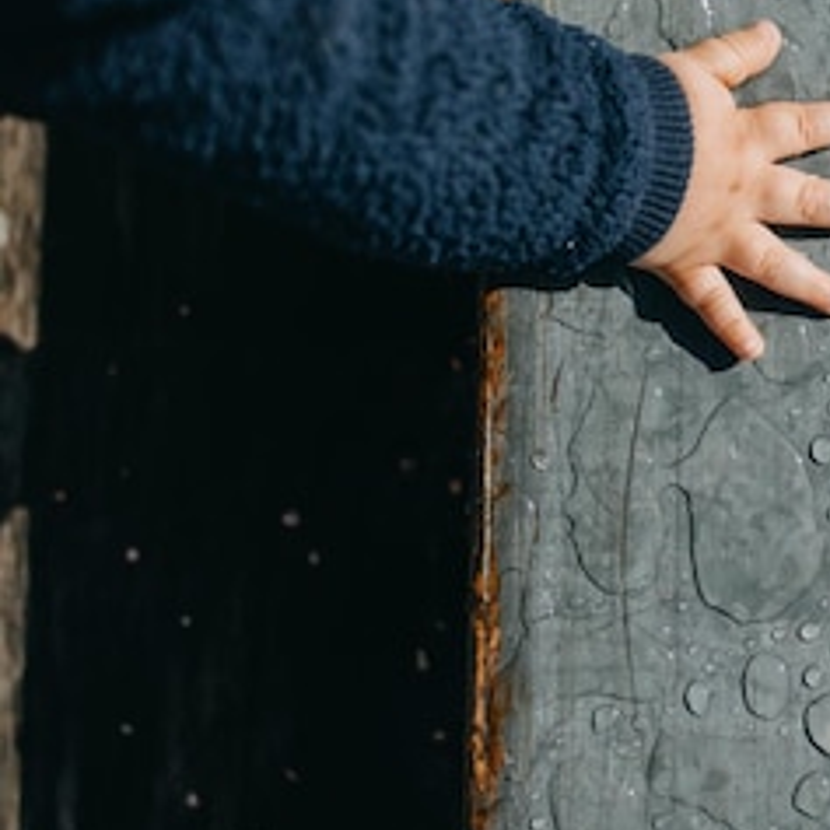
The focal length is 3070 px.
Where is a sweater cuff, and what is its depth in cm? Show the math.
Position in the image: (660, 155)
Edges: (639, 257), (667, 68)
Apparent span = √((667 − 639)² + (257 − 68)²) = 191 px
Physical span ≈ 5.3 cm
Depth = focal length × physical span ÷ apparent span = 3070 × 5.3 ÷ 191 = 85.2 cm
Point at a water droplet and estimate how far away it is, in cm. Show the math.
Position in the image: (751, 516)
Edges: (733, 400), (761, 618)
Apparent span = √((761 − 733)² + (618 − 400)²) = 220 px
Physical span ≈ 6.6 cm
Depth = focal length × physical span ÷ apparent span = 3070 × 6.6 ÷ 220 = 92.1 cm
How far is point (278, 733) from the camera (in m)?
1.08
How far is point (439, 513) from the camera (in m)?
1.06
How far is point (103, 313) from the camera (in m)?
1.12
